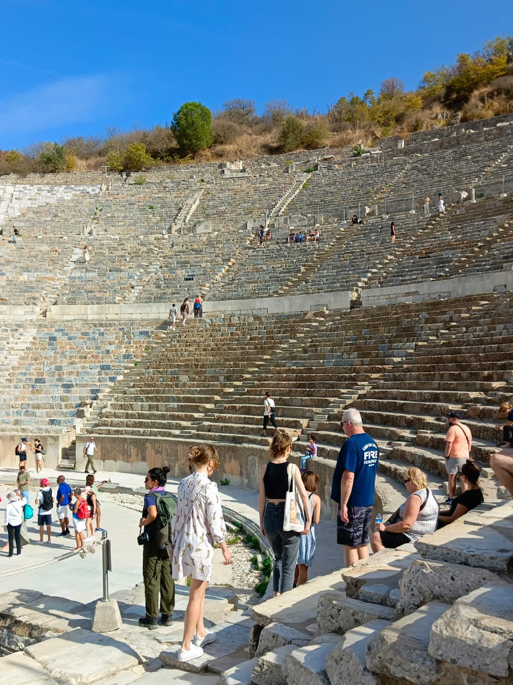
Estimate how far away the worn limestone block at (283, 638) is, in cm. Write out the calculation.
Endpoints: (256, 650), (312, 637)
Actual size ≈ 35.5 cm
Apparent size = √((312 − 256)² + (650 − 637)²) = 57 px
Focal length ≈ 690 px
Distance from the camera = focal length × actual size / apparent size = 690 × 35.5 / 57 = 429.7 cm
